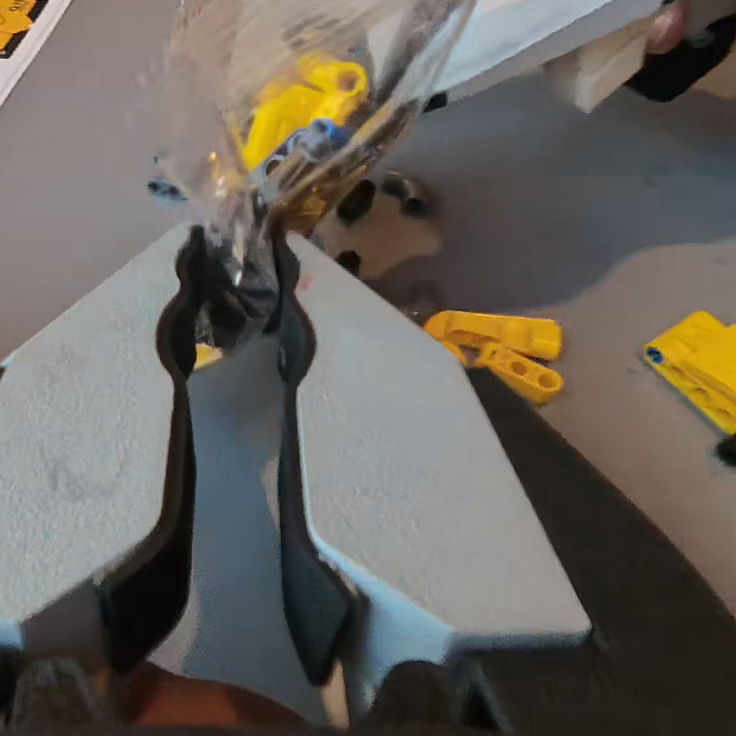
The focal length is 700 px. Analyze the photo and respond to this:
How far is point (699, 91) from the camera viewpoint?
0.311 m

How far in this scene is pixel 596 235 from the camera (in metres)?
0.257

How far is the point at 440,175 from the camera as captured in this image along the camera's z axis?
26.2 cm

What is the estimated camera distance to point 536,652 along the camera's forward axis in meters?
0.069

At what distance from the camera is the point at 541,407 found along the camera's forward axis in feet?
0.715

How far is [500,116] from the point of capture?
28.4 centimetres

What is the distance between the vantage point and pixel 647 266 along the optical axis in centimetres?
25.4

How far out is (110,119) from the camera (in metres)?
0.251

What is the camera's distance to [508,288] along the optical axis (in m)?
0.239
